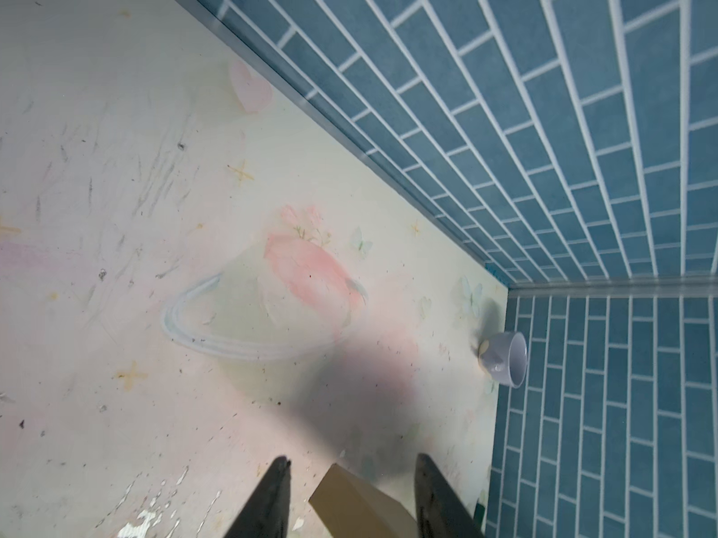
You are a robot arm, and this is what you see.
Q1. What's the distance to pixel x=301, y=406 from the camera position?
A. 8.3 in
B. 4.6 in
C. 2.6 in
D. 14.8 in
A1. D

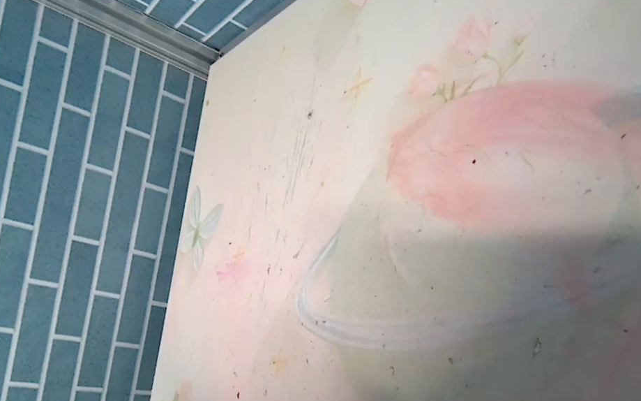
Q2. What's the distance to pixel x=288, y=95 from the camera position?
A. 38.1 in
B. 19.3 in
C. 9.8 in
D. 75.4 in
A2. B

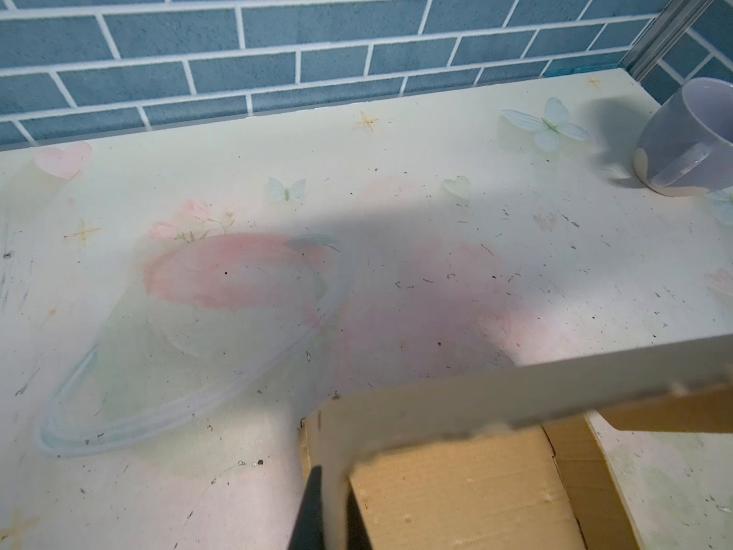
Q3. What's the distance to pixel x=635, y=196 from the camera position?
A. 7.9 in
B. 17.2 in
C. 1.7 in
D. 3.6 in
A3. B

